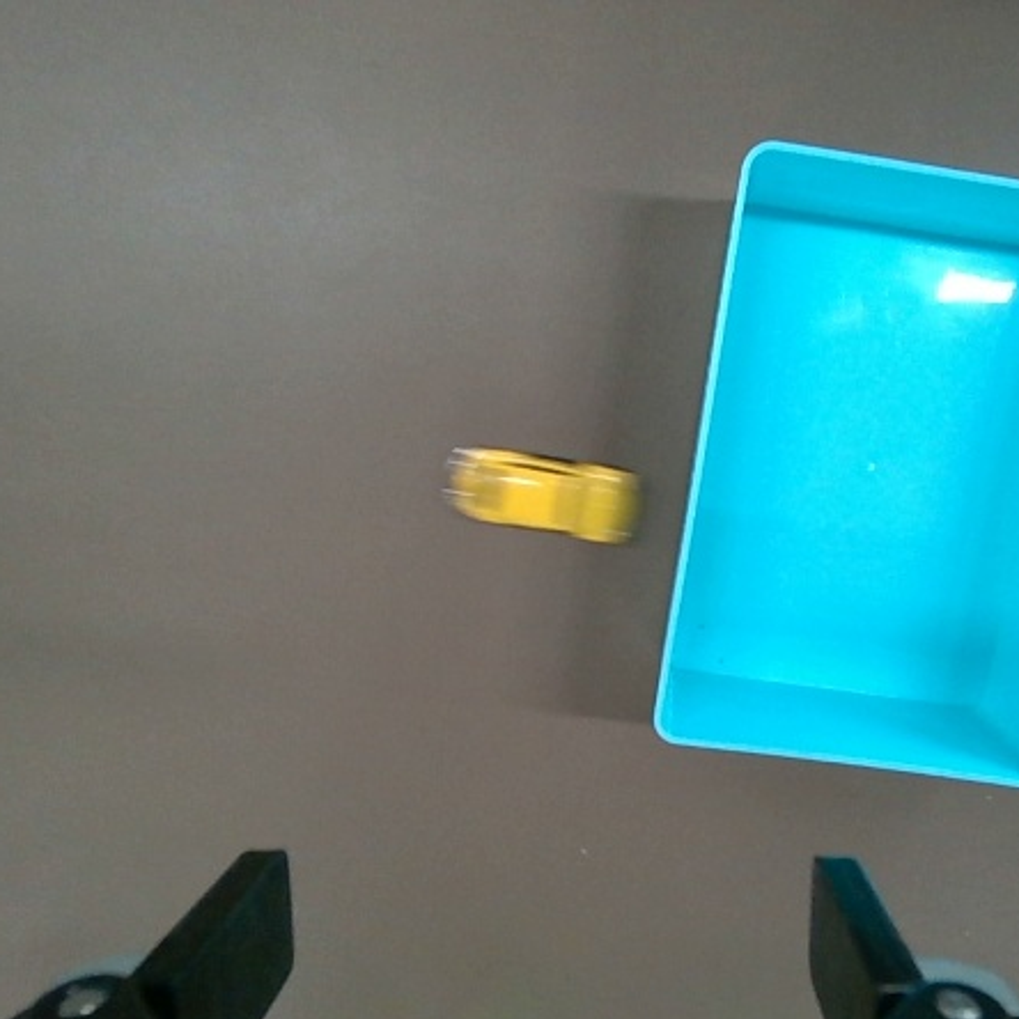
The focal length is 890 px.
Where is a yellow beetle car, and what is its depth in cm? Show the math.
Location: (545, 494)
Opposite edges: (448, 478), (638, 510)
Apparent size = √((638 - 448)² + (510 - 478)²) = 193 px
Actual size ≈ 12.4 cm
Depth = focal length × actual size / apparent size = 890 × 12.4 / 193 = 57.2 cm
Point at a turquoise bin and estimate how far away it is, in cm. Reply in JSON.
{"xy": [912, 483], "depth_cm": 57.4}
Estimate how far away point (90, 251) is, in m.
0.541
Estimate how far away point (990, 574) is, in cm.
58.6
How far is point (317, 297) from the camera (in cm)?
54.8
